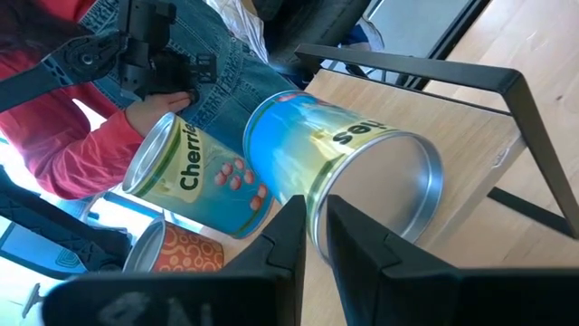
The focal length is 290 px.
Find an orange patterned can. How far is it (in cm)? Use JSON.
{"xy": [172, 249], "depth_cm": 22.4}
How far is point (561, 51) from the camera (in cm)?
28.3
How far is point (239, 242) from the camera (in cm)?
24.8
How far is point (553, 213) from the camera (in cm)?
22.6
